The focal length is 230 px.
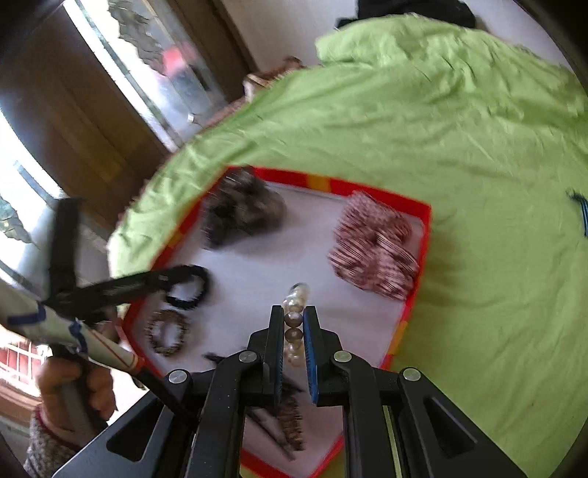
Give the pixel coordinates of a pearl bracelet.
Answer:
(294, 324)

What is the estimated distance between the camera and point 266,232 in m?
0.238

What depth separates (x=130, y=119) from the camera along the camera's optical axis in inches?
22.68

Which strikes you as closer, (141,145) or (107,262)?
(141,145)

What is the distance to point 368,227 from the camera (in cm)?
17.6

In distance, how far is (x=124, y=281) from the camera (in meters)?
0.129

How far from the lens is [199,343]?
0.192 metres

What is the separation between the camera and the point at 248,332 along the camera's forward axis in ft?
0.611

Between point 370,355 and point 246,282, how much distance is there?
5.12 inches

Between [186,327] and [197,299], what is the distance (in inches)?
1.27

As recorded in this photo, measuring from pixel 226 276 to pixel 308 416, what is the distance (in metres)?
0.154

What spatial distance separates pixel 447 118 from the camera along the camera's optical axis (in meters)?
0.265

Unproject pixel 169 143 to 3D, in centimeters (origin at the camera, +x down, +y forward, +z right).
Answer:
(-45.3, 75.8, -50.1)

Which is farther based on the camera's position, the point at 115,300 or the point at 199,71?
the point at 199,71

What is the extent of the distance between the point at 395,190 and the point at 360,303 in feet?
0.452

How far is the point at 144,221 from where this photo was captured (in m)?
0.342

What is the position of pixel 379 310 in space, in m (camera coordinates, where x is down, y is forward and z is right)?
(0.045, 0.165, 0.070)

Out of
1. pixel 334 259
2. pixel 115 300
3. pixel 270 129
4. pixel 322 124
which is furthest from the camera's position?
pixel 270 129
